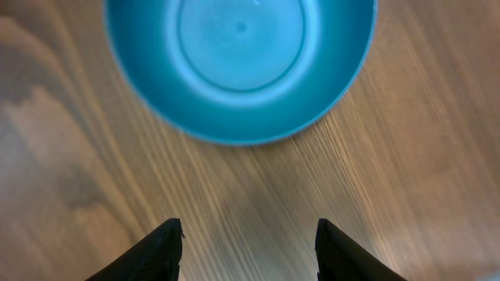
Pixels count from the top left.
<question>distance left right from fingers to the blue bowl @ column 240, row 66 (cm)? A rough figure will do. Answer in a sentence.</question>
<answer>The left-right offset of the blue bowl @ column 240, row 66 with respect to the end effector is 1 cm left.</answer>
<question>What's the remaining forward stroke to the blue bowl @ column 240, row 66 (cm)? A rough figure will do. Answer in a sentence.</question>
<answer>Moving straight along its axis, the tool tip reaches the level of the blue bowl @ column 240, row 66 after 17 cm.</answer>
<question>Along the hand's up/down axis, how far is the blue bowl @ column 240, row 66 from the gripper's pointing line (cm)? A rough figure will do. Answer in a sentence.</question>
<answer>In the end effector frame, the vertical misalignment between the approach axis and the blue bowl @ column 240, row 66 is 3 cm up.</answer>
